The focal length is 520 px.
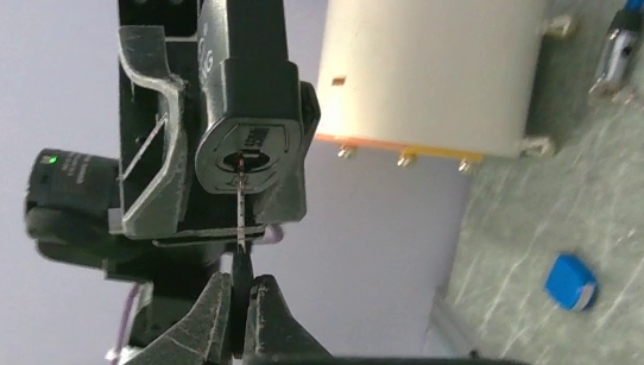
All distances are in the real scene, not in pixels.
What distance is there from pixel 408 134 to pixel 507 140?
119 millimetres

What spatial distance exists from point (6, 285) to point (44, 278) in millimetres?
60

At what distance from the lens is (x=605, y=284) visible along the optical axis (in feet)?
1.60

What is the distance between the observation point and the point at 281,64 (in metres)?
0.14

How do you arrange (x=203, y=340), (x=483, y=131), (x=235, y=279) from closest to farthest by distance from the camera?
(x=203, y=340) < (x=235, y=279) < (x=483, y=131)

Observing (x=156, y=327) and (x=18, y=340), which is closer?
(x=156, y=327)

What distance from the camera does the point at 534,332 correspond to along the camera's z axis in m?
0.58

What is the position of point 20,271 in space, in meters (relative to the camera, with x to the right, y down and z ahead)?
(-0.456, 0.134, 0.728)

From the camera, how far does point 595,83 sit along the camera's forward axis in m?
0.50

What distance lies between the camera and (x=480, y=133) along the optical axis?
543 mm

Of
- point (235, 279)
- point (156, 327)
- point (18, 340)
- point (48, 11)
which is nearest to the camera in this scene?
point (235, 279)

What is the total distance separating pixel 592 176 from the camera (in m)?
0.53

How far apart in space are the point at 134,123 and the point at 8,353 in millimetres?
740

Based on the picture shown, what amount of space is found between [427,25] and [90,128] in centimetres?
47.0

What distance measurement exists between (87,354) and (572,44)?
78.4 cm

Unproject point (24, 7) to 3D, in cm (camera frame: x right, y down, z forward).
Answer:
(-39.5, -23.2, 66.0)

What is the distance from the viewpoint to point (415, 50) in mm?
521

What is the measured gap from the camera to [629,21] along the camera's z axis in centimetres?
47.9

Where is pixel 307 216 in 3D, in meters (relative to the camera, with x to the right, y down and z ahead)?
(-0.024, 0.052, 0.775)

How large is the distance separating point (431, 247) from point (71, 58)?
58.9 centimetres

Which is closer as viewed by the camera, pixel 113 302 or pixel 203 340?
pixel 203 340

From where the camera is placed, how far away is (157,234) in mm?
202

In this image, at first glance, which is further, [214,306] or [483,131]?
[483,131]
